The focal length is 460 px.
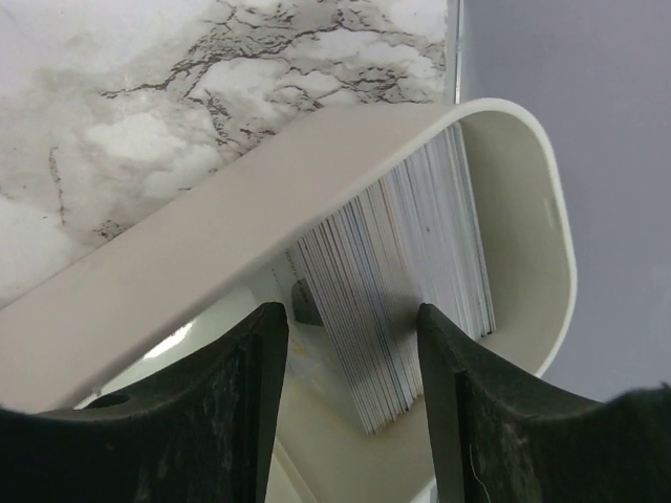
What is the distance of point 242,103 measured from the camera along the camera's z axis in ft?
0.523

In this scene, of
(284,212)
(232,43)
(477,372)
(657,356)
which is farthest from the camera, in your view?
(657,356)

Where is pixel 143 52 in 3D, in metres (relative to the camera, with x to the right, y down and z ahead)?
(-0.058, -0.060, 0.141)

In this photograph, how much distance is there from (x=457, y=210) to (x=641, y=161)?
0.326 ft

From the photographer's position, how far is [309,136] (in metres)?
0.147

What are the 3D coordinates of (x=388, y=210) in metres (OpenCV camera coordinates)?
(0.016, -0.012, 0.131)

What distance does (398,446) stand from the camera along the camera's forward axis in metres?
0.152

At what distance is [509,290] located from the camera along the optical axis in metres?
0.160

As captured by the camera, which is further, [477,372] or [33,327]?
[33,327]

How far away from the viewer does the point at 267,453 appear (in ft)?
0.394

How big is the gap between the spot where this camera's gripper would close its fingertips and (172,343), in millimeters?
70

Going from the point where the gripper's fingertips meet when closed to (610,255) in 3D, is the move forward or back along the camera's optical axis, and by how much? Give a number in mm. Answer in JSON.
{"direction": "forward", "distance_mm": 52}

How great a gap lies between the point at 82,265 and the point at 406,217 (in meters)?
0.099

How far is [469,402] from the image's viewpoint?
74 millimetres

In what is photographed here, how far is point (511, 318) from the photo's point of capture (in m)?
0.162

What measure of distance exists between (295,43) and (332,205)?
0.289ft

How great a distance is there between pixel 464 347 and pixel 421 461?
0.067 m

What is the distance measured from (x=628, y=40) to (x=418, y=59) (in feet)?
0.274

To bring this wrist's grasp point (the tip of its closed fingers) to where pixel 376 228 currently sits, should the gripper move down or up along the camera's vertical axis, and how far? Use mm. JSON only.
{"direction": "up", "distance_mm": 26}

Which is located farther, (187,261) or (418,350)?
(418,350)

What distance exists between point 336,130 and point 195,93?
0.162ft

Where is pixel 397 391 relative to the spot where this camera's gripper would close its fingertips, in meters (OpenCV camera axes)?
(0.016, 0.028, 0.005)

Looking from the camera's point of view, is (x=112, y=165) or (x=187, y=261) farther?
(x=112, y=165)

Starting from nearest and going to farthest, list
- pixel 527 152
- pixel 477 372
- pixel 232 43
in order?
1. pixel 477 372
2. pixel 527 152
3. pixel 232 43

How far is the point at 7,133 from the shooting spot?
5.17 inches

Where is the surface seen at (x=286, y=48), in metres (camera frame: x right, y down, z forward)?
(-0.017, -0.071, 0.161)

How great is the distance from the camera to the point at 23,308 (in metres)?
0.135
